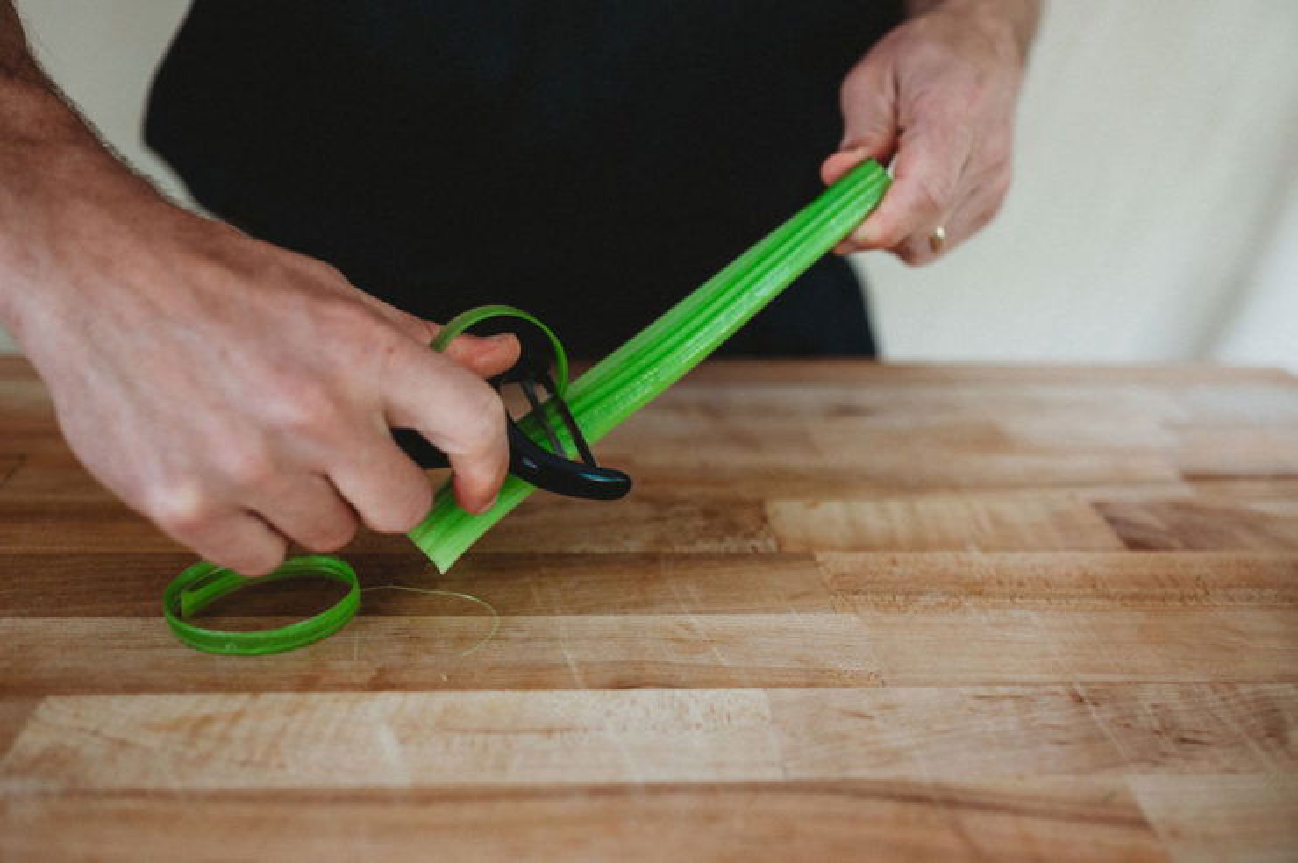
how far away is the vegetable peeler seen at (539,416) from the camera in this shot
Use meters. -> 0.468
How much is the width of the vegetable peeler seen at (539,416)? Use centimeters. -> 6.1
